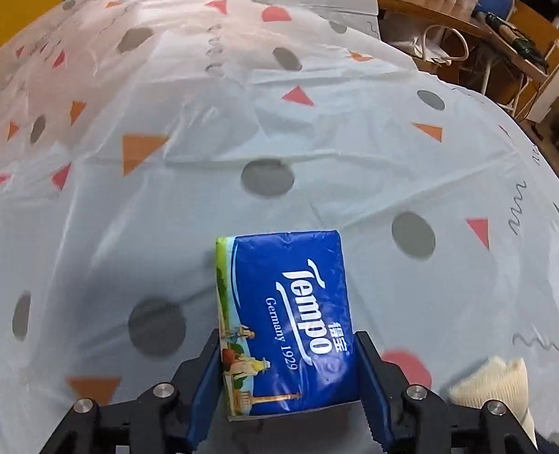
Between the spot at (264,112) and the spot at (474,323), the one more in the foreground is the spot at (474,323).
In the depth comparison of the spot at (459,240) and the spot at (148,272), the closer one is the spot at (148,272).
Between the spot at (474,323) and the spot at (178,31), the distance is 29.4 centimeters.
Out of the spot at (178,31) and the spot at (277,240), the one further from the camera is the spot at (178,31).
